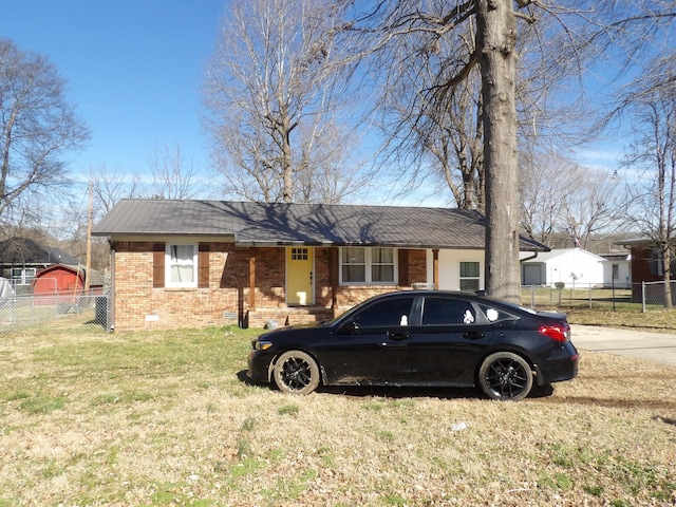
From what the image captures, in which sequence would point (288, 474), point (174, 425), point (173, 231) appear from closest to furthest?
point (288, 474) → point (174, 425) → point (173, 231)

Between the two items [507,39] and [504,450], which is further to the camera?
[507,39]

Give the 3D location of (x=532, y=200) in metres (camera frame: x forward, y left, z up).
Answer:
(47.31, -19.10, 5.23)

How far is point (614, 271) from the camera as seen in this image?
147 feet

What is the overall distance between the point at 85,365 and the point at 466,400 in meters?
6.71

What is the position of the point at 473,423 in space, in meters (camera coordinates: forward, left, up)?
(4.94, -1.39, -1.73)

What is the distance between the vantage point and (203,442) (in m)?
4.61

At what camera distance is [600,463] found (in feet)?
12.8

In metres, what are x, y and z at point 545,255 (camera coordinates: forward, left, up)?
(47.34, -20.35, -0.16)

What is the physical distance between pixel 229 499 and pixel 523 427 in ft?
9.55

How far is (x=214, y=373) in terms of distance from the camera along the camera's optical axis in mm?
7730

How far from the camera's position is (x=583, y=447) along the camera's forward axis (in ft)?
13.8

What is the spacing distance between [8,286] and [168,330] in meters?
14.6

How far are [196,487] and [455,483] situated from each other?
77.1 inches

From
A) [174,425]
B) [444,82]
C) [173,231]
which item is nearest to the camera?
[174,425]

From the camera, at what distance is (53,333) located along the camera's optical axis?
13.5m

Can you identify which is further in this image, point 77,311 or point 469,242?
point 77,311

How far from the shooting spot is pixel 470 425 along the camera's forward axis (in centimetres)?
488

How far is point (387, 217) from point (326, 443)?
12.9 meters

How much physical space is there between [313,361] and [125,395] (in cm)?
258

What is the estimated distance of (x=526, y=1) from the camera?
8727 millimetres

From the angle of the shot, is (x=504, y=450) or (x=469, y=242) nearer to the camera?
(x=504, y=450)

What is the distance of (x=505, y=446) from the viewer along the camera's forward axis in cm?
430
